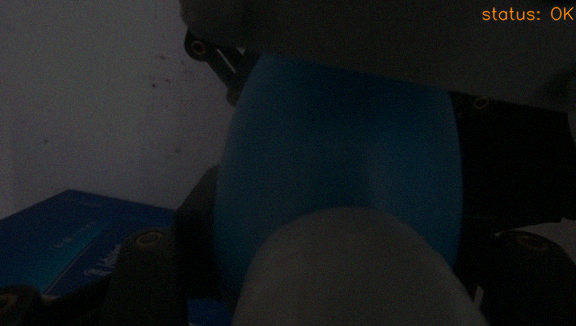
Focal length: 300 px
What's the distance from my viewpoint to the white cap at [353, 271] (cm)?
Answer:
4.9 cm
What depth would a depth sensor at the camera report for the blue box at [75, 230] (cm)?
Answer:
28.5 cm
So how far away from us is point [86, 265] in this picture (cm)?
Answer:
24.4 cm
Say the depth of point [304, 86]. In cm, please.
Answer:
6.8 cm
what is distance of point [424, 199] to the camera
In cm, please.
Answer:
6.7 cm
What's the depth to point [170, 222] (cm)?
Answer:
33.6 cm
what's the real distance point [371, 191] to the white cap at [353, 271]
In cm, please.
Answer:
2.1 cm
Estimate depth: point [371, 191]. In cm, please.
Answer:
6.5 cm
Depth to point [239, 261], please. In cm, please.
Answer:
7.2 cm
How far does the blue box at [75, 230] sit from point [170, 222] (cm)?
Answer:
8.9 cm
